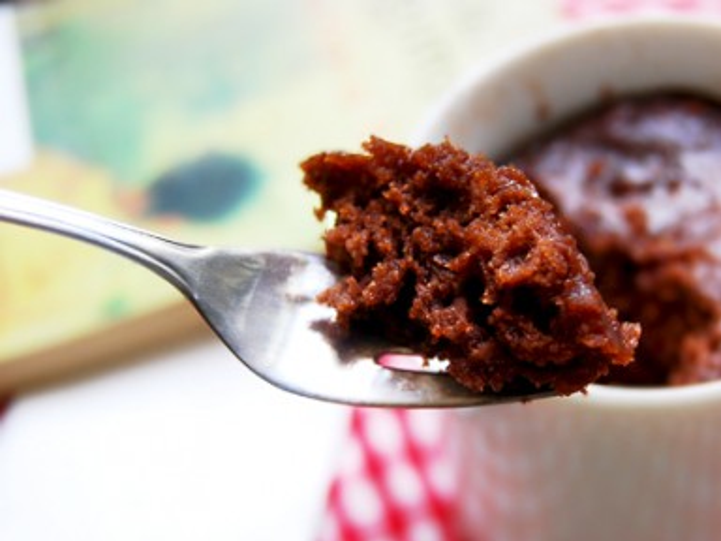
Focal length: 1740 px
Sanity check: how long is the chocolate cake crumb really? Roughly is fine. Tell me briefly.
Answer: Approximately 6cm.
